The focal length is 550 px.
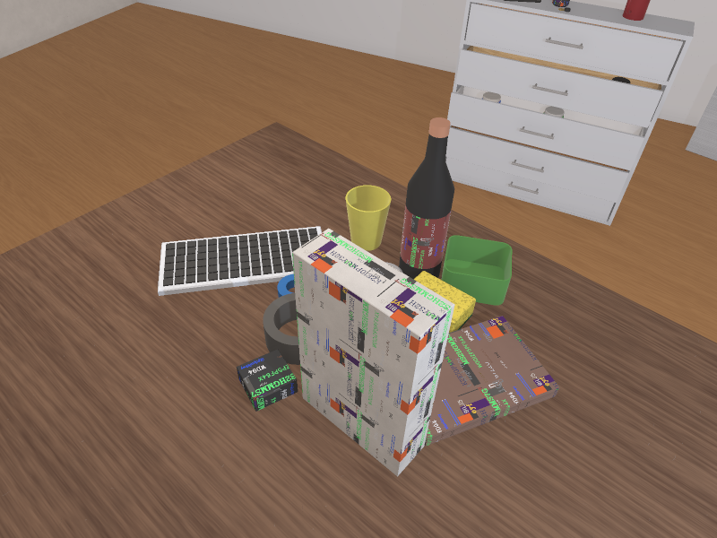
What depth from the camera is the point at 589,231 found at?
8.051 ft

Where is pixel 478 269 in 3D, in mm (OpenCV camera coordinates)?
(221, 1, 1020)

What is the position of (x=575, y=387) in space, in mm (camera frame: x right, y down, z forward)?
(331, 181, 839)

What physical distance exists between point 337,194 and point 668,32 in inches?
59.72

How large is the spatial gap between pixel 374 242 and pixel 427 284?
0.158 metres

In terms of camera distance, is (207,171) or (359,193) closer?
(359,193)

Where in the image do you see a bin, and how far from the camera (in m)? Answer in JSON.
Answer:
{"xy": [479, 264], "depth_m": 1.030}

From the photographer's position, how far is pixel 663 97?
2.069 metres

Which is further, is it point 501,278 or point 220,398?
point 501,278

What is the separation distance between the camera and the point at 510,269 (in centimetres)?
93.9

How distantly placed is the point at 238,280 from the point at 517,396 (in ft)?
1.639

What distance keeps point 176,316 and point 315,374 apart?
0.311 m

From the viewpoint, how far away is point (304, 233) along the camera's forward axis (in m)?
1.059

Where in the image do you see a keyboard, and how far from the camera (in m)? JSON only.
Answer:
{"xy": [229, 260], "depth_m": 0.998}

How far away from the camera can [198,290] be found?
961 millimetres

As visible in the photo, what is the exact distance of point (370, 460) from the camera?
74.4 centimetres

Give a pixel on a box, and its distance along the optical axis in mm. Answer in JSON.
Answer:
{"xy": [267, 379], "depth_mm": 795}

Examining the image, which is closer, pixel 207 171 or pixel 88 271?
pixel 88 271

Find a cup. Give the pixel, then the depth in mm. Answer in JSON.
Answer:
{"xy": [366, 221], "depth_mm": 993}

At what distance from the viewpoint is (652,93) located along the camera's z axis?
6.644ft

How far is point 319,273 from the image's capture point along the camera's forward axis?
1.958 ft
